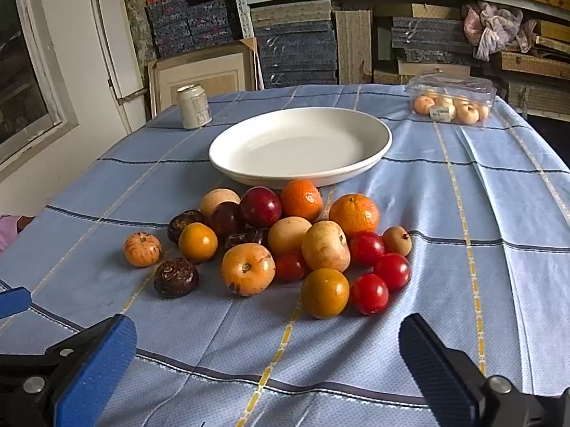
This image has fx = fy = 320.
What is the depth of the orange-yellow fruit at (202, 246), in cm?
30.4
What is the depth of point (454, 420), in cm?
6.2
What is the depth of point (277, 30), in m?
1.326
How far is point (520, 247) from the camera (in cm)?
24.5
